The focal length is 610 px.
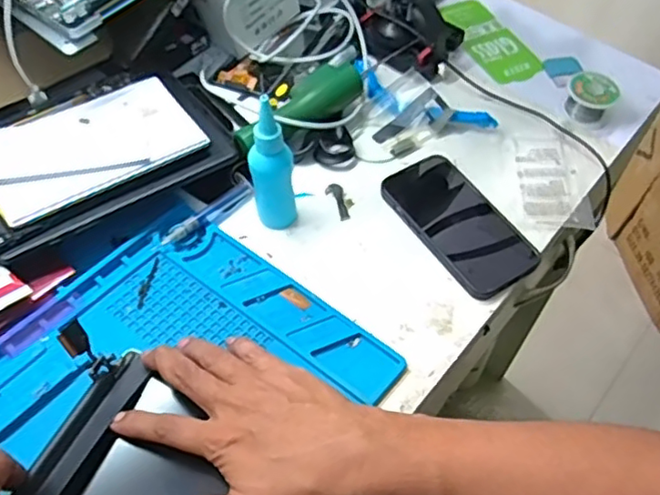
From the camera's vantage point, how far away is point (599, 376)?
4.461 feet

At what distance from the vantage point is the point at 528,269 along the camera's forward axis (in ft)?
1.667

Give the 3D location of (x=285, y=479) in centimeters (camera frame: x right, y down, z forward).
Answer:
(-2.6, 13.9, 34.7)

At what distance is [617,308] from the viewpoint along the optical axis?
1373 mm

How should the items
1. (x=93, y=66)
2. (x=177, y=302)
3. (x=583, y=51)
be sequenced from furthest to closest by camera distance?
1. (x=583, y=51)
2. (x=93, y=66)
3. (x=177, y=302)

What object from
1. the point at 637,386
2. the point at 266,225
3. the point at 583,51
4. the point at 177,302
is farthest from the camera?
the point at 637,386

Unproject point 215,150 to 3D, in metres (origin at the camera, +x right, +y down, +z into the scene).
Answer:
(-0.097, -0.078, 0.554)

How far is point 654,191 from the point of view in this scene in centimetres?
131.3

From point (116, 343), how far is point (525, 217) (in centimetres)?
36.9

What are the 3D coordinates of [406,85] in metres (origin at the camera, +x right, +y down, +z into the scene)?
(0.082, -0.160, 0.658)

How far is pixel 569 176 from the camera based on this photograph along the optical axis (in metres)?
0.595

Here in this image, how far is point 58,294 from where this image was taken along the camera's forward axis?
0.493 metres

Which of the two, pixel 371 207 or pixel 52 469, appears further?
pixel 371 207

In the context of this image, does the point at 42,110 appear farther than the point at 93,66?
No

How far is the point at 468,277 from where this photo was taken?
0.516m

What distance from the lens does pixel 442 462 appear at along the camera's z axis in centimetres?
34.0

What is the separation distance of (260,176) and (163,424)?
21.4 centimetres

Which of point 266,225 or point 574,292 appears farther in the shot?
point 574,292

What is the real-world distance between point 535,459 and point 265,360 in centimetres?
19.4

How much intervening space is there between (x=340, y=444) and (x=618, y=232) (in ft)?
4.291

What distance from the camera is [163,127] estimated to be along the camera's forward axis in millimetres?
542

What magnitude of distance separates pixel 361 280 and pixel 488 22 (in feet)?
1.298

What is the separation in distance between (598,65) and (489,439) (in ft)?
1.700
